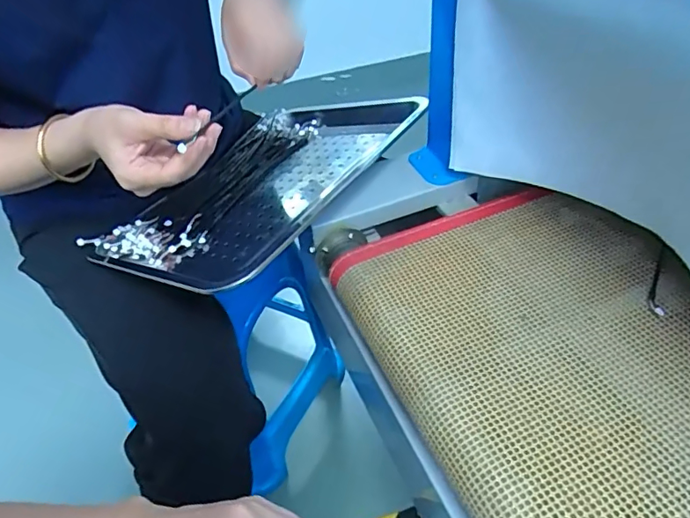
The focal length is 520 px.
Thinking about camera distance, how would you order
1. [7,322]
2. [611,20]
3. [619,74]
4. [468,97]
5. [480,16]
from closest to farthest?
[611,20] → [619,74] → [480,16] → [468,97] → [7,322]

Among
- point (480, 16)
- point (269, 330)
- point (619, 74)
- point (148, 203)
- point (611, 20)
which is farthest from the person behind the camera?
point (269, 330)

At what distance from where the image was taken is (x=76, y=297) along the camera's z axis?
1.955 ft

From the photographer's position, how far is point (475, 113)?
56.9 cm

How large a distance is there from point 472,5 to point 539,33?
0.313 feet

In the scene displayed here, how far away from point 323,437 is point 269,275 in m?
0.426

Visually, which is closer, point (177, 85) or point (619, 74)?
point (619, 74)

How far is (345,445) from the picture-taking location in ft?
3.368

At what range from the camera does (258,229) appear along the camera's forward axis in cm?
57.3

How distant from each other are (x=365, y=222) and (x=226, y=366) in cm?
22.8

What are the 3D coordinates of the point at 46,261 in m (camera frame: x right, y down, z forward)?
(-0.360, 0.003, 0.624)

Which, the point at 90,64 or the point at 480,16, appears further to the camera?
the point at 90,64

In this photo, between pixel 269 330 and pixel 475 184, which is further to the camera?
pixel 269 330

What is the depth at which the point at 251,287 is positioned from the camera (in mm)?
792

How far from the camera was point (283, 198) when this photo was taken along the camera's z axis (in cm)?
60.9

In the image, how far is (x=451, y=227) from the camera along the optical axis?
57.6 cm

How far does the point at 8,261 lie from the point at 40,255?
146.4cm

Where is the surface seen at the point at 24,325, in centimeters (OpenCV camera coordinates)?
(-116.0, 24.0, 187.3)

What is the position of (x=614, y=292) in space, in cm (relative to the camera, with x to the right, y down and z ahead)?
(25.7, 3.2, 49.4)

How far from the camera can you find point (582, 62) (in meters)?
0.440

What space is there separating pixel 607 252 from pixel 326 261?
0.295 metres

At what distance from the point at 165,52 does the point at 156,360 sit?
0.359 m

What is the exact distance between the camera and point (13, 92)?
1.817 ft
